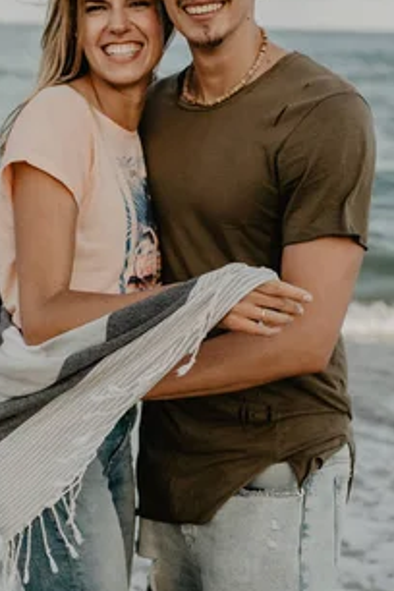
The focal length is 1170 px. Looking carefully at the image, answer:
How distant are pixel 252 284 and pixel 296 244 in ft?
0.65

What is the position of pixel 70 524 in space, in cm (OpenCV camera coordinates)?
(-27, 48, 244)

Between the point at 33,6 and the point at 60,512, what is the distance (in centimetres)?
140

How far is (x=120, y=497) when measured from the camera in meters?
2.70

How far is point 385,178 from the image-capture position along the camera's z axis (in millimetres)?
18896

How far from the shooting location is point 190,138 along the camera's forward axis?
264cm

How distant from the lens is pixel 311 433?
255 centimetres

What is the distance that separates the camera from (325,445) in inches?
101

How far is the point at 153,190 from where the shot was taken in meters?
2.70

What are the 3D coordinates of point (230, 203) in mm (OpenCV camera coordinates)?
(74, -200, 2557)

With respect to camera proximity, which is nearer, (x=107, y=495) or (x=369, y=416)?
(x=107, y=495)

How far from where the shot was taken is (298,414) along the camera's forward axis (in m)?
2.56

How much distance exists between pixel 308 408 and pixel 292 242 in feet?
1.27

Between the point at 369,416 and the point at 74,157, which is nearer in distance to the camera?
the point at 74,157

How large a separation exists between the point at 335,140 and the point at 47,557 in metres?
1.07

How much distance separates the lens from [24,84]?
1254 inches

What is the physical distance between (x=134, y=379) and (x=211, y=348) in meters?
0.19

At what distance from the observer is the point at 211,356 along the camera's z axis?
242 centimetres

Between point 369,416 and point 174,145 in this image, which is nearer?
point 174,145

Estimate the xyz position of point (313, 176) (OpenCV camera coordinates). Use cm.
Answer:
(24, -24, 242)

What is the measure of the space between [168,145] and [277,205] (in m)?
0.31
